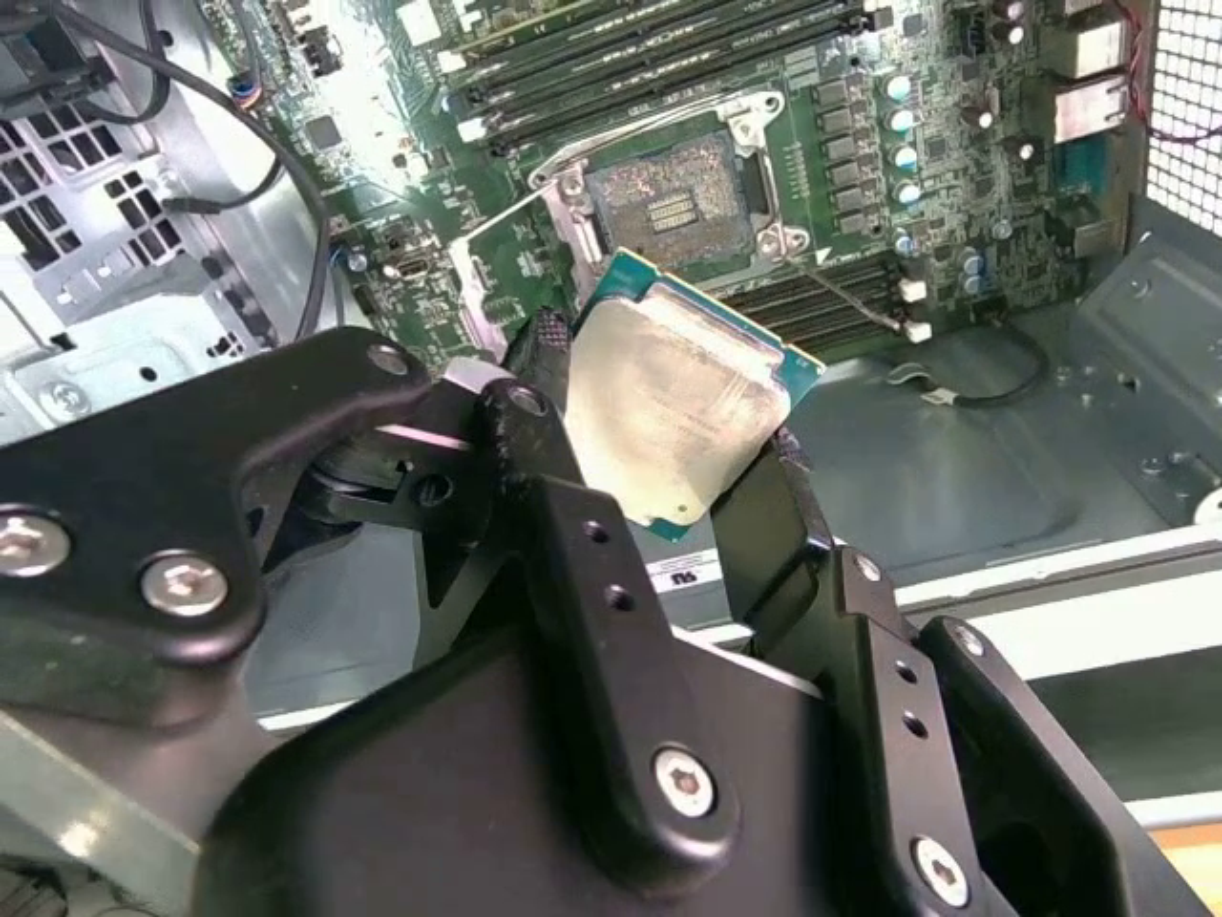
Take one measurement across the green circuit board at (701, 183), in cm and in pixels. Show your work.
Actual span ≈ 30.5 cm
Edge pixels: (321, 183), (1089, 183)
Apparent span = 1089 - 321 = 768 px
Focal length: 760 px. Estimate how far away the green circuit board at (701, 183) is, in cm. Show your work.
Distance from the camera = focal length · actual span / apparent span = 760 · 30.5 / 768 = 30.2 cm
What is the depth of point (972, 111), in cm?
28.1
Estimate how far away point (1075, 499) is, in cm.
24.4
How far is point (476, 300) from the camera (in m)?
0.331
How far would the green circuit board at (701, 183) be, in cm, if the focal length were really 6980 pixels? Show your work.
Distance from the camera = focal length · actual span / apparent span = 6980 · 30.5 / 768 = 277.2 cm
